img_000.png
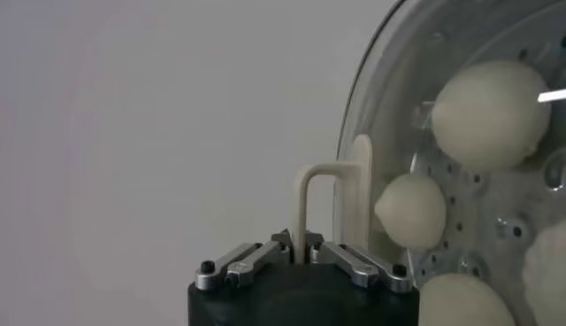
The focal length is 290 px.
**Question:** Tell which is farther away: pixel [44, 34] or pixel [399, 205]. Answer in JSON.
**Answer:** {"answer": "pixel [44, 34]"}

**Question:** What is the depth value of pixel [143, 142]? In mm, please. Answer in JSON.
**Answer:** {"answer_mm": 475}

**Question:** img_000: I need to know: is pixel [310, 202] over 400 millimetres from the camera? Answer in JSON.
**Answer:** {"answer": true}

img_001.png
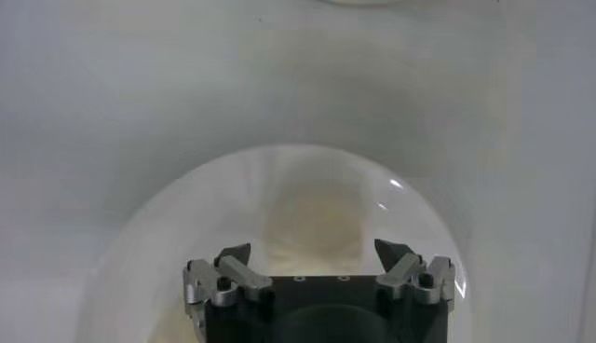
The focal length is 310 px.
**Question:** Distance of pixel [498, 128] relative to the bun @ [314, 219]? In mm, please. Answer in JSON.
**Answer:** {"answer_mm": 201}

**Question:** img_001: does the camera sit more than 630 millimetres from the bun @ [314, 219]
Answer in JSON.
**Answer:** {"answer": false}

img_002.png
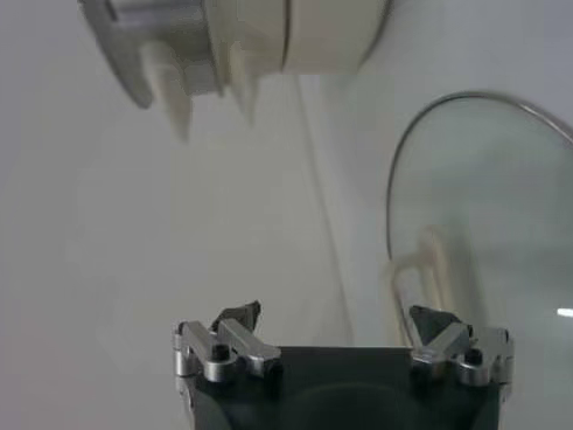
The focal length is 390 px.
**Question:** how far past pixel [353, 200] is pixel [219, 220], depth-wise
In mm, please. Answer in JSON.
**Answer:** {"answer_mm": 145}

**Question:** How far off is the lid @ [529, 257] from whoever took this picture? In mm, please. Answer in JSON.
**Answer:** {"answer_mm": 222}

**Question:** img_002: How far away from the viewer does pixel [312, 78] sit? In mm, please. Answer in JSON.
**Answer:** {"answer_mm": 561}

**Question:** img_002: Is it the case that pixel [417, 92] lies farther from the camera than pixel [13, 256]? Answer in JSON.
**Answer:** {"answer": false}

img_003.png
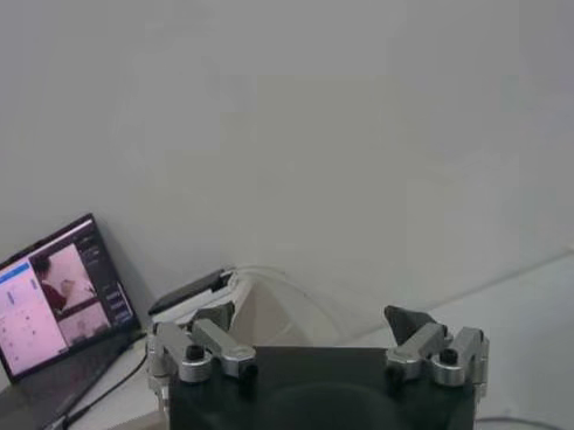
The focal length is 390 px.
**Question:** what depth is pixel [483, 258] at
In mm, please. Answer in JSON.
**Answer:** {"answer_mm": 666}

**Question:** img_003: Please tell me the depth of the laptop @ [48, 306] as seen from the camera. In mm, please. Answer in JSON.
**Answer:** {"answer_mm": 804}

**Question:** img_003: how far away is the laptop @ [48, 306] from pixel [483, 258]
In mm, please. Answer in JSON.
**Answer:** {"answer_mm": 860}

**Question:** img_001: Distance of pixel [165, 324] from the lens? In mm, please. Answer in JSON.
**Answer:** {"answer_mm": 236}

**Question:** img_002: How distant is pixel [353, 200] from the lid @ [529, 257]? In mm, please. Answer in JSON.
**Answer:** {"answer_mm": 299}

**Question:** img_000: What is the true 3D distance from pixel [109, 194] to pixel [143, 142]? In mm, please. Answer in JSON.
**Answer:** {"answer_mm": 104}

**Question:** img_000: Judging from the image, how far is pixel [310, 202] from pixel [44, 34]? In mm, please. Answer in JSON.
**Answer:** {"answer_mm": 493}

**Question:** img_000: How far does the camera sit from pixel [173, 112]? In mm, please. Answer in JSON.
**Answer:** {"answer_mm": 477}

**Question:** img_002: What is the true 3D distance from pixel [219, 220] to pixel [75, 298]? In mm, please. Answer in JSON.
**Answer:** {"answer_mm": 252}

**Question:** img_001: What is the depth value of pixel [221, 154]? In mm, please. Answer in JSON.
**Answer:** {"answer_mm": 244}

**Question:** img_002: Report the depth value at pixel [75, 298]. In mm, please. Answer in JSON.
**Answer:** {"answer_mm": 627}

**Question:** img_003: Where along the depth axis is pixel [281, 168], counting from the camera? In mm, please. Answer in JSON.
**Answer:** {"answer_mm": 686}

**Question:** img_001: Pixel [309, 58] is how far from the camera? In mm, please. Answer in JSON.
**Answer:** {"answer_mm": 256}

